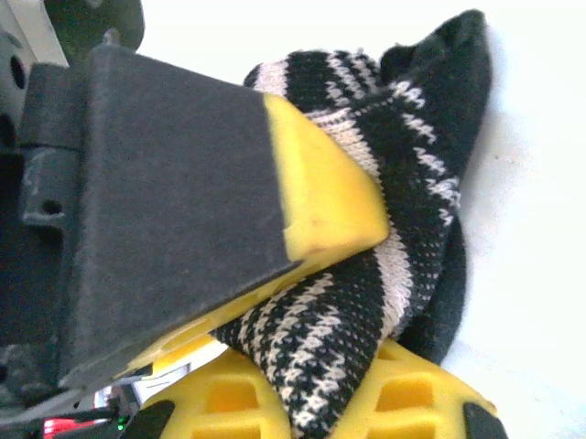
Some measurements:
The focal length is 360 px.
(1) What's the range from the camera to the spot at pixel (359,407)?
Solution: 60 mm
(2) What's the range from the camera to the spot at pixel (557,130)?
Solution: 74 mm
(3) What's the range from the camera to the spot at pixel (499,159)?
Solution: 83 mm
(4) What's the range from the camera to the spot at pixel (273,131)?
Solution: 71 mm
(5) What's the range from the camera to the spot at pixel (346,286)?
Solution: 67 mm
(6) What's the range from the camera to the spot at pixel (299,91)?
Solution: 81 mm
